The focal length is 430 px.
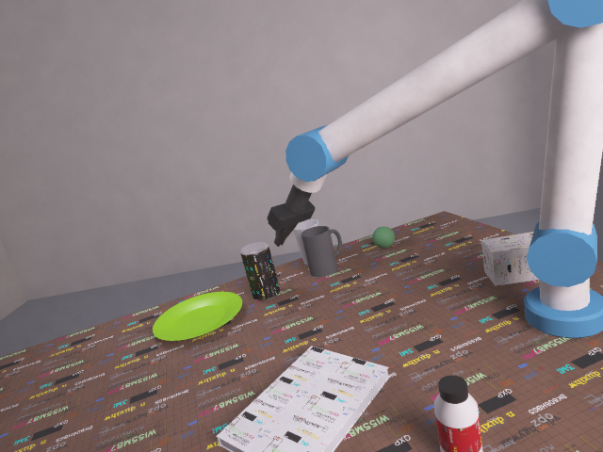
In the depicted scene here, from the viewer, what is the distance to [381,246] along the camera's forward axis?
1080mm

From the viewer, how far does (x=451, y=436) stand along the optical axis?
0.461m

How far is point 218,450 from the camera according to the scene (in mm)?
572

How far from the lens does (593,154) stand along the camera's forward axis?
1.821 feet

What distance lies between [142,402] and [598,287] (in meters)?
0.800

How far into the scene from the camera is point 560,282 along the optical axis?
61.4cm

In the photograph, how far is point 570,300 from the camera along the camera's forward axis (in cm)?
63.0

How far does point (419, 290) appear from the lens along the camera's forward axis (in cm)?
85.7

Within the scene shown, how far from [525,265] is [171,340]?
2.289ft

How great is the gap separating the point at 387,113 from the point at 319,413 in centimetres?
45.2

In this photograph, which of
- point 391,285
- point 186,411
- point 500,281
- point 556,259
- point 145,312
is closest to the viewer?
point 556,259

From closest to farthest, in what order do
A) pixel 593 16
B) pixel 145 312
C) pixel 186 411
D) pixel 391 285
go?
pixel 593 16 < pixel 186 411 < pixel 391 285 < pixel 145 312

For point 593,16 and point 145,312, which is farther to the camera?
point 145,312

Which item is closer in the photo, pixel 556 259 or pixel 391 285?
pixel 556 259

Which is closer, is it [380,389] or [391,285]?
[380,389]

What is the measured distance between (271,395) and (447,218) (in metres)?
0.778

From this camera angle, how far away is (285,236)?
933mm

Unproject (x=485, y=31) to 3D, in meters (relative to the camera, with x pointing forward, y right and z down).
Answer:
(0.565, 0.245, -0.258)

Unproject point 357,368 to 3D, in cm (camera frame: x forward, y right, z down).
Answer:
(64.3, 8.5, 21.6)

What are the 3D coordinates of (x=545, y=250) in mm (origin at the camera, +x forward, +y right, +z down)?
(608, 349, 36)

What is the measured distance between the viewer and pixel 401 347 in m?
0.695

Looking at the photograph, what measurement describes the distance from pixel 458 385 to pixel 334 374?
22.4 centimetres

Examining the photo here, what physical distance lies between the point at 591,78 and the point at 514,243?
1.174ft
